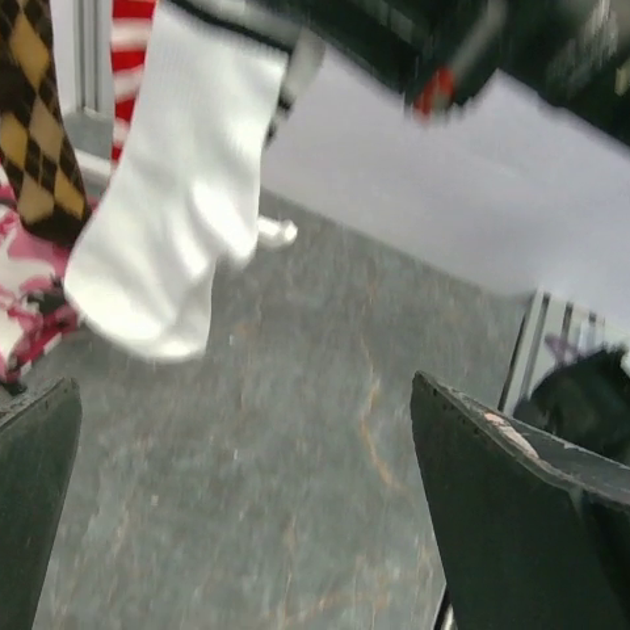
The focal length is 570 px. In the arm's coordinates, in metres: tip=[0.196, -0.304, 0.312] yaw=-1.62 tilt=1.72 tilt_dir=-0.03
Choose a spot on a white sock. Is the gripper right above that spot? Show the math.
White sock: at (175, 217)
Where the gripper would land: below the image
Offset right in the image ≈ -0.031 m
Offset up in the image ≈ 0.184 m
Image right, in the arm's axes = (cos(yaw), sin(yaw)) = (cos(-1.62), sin(-1.62)) = (-0.049, -0.999)
Image up, in the arm's axes = (-sin(yaw), cos(yaw)) = (0.999, -0.049)
Move = offset right · image right + offset up · image up = -0.031 · (-0.049, -0.999) + 0.184 · (0.999, -0.049) = (0.185, 0.022) m
Goal = tip + move = (0.196, -0.304) + (0.185, 0.022) = (0.381, -0.282) m
Length of the move = √(0.185² + 0.022²) = 0.186 m
Lined up (within 0.02 m)? 0.186 ≥ 0.02, so no
